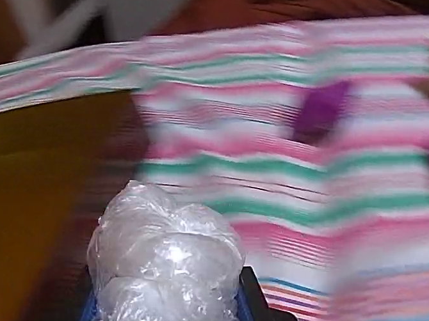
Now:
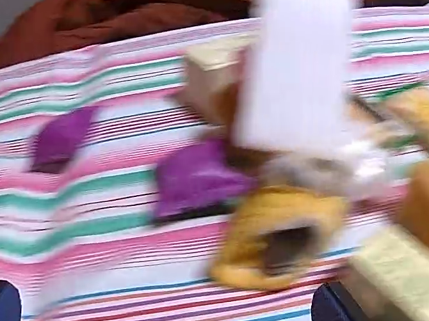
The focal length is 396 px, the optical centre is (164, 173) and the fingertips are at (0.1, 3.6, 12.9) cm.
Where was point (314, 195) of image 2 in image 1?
out of view
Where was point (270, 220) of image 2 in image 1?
out of view
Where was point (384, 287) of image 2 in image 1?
out of view
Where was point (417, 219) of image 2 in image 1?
out of view
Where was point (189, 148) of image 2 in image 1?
out of view
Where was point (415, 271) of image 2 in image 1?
out of view
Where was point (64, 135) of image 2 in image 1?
[337, 106]
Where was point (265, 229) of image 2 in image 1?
out of view
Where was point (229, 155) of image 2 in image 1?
out of view
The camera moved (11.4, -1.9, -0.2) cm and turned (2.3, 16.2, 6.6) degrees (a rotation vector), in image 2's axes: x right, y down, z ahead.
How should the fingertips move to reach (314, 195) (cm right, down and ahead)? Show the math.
Same point in image 1: out of view, so can't triangulate
Depth: about 17.0 cm
Right of the camera: about 6.8 cm
Down from the camera: about 1.0 cm
Offset = (right, down, depth) - fingertips = (6.8, 1.0, 17.0) - (0.1, 3.6, 12.9) = (6.7, -2.6, 4.1) cm
Is that point where the fingertips would close? no
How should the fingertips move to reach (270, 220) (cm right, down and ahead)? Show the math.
Same point in image 1: out of view, so can't triangulate
Depth: about 16.8 cm
Right of the camera = (x - centre x) * depth / focal length = (270 - 164) * 16.8 / 396 = 4.5 cm
Down from the camera = (y - centre y) * depth / focal length = (220 - 173) * 16.8 / 396 = 2.0 cm
Offset = (right, down, depth) - fingertips = (4.5, 2.0, 16.8) - (0.1, 3.6, 12.9) = (4.4, -1.6, 3.9) cm
Is that point where the fingertips would close? no
